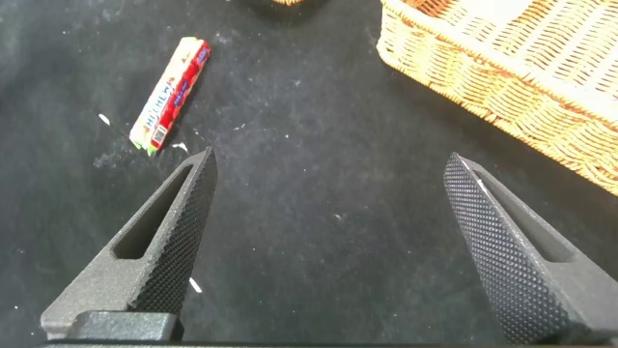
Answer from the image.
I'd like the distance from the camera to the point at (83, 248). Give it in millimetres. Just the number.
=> 297
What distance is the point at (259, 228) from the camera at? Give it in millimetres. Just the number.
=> 272
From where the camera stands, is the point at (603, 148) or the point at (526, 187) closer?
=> point at (603, 148)
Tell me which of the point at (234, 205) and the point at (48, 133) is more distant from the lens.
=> point at (48, 133)
